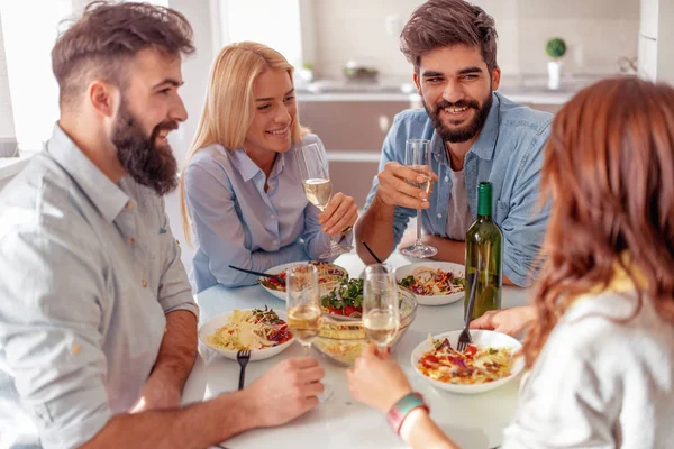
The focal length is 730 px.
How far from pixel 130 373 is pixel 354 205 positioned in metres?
0.89

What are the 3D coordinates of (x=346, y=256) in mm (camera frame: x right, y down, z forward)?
(31, 104, 2357)

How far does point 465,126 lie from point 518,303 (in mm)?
672

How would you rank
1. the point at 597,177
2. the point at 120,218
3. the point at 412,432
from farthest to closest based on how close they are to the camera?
the point at 120,218 > the point at 412,432 > the point at 597,177

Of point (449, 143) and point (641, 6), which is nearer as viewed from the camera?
point (449, 143)

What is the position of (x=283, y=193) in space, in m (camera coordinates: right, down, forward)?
(-0.19, -0.11, 2.54)

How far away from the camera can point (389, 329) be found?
1401 millimetres

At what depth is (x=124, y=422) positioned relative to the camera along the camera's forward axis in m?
1.33

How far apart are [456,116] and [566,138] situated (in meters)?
1.28

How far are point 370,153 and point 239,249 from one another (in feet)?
9.26

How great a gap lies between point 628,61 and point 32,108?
12.4 ft

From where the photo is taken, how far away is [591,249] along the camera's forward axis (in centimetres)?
106

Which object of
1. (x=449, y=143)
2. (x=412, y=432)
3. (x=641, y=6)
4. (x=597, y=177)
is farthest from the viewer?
(x=641, y=6)

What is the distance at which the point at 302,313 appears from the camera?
1.43 metres

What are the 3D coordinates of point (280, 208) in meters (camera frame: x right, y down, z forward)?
(-0.20, -0.06, 2.54)

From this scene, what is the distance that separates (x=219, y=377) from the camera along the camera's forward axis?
62.3 inches

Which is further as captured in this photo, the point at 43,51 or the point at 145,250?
the point at 43,51

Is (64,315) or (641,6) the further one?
(641,6)

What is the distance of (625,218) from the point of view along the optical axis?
1.03 m

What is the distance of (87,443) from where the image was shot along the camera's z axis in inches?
50.9

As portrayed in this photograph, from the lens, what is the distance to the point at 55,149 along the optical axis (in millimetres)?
1459

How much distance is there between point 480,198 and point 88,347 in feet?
2.89

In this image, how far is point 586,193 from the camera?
105 centimetres
